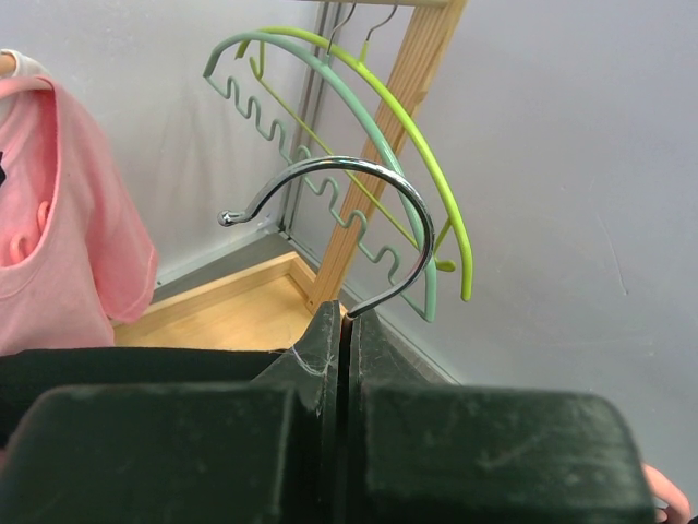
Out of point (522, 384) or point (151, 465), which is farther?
point (522, 384)

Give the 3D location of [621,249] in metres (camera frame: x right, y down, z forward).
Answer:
(0.361, -0.019, 0.563)

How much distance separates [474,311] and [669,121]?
40.0cm

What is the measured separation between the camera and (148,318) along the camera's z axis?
2.191ft

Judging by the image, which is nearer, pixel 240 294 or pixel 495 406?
pixel 495 406

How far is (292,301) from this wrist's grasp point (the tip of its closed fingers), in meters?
0.669

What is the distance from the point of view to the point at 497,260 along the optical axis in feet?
2.262

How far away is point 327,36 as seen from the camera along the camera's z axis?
0.695 metres

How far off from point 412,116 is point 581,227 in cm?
29.3

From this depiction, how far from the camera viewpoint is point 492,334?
0.756 metres

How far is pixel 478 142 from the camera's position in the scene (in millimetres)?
629

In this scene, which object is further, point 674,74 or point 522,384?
point 522,384

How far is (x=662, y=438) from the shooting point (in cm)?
63.6

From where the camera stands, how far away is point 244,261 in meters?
0.867

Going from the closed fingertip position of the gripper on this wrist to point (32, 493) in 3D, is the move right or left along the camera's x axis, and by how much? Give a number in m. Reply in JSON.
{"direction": "left", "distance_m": 0.020}

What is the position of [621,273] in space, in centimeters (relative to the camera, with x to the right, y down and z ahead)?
(36.9, 1.3, 57.5)

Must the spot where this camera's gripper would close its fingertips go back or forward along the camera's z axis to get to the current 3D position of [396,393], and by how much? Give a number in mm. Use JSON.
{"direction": "back", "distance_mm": 114}

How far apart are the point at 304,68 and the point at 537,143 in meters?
0.406

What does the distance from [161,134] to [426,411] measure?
2.155ft

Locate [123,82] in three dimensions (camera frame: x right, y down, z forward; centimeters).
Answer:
(-27.2, -21.9, 51.1)

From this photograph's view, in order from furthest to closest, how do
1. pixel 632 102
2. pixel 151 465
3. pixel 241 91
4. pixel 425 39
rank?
1. pixel 241 91
2. pixel 632 102
3. pixel 425 39
4. pixel 151 465

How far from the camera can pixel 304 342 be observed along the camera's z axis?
0.343 feet

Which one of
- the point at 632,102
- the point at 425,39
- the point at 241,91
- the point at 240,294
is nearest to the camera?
the point at 425,39

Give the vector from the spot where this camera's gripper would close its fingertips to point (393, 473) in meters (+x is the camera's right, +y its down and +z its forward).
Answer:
(0.006, 0.001, -0.114)

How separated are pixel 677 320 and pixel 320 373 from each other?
64.3 centimetres

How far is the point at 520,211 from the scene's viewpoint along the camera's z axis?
0.631 m

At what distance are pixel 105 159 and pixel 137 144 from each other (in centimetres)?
21.7
